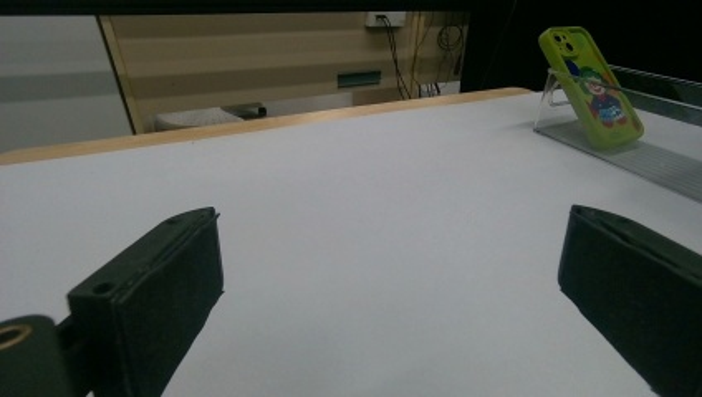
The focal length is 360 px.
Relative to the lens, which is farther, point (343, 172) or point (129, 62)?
point (129, 62)

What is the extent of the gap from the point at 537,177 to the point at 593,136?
10.2 centimetres

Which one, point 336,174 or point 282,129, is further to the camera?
point 282,129

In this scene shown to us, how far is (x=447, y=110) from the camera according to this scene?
50.3cm

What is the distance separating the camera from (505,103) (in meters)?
0.535

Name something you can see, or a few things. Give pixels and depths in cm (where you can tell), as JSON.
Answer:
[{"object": "clear stand", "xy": [628, 156]}, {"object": "case", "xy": [591, 88], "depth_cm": 37.0}]

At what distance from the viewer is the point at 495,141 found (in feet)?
1.345

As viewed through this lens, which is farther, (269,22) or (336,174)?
(269,22)

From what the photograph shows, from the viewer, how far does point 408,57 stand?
5.338ft

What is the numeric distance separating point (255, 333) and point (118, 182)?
214 millimetres

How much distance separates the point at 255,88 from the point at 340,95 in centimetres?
37.0

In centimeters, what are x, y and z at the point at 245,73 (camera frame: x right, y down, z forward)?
(-40.8, -47.9, 137.3)

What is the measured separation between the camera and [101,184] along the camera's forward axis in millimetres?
305

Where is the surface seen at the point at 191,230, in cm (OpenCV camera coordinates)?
(-3.6, 0.7, 8.0)

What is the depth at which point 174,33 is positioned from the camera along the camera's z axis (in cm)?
120.5

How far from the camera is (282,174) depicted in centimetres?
33.0

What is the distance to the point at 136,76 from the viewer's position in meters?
1.225

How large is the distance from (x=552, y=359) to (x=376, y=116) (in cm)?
35.7
